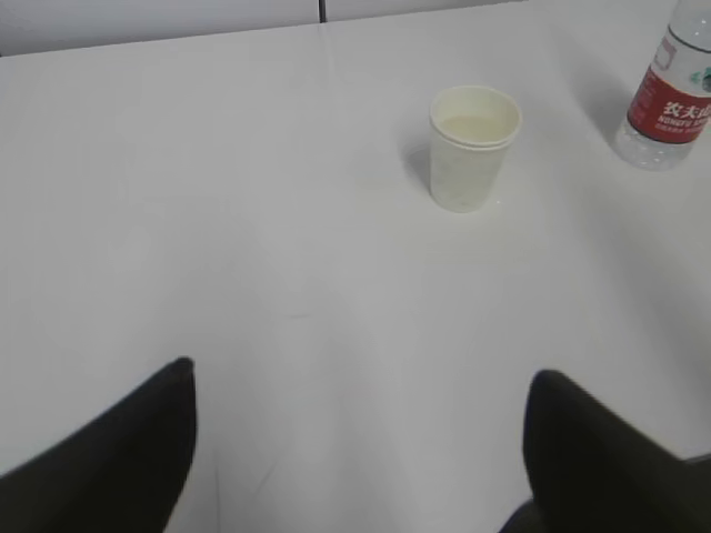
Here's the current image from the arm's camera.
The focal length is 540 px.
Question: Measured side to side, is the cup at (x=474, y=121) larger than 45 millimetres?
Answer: yep

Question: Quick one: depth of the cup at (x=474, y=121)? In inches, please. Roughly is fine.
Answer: That's 17 inches.

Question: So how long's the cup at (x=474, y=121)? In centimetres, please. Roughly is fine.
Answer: Around 10 centimetres long.

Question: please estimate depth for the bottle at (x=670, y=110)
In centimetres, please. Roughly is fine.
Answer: Estimated at 45 centimetres.

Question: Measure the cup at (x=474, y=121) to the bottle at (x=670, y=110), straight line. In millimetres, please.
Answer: approx 162 millimetres

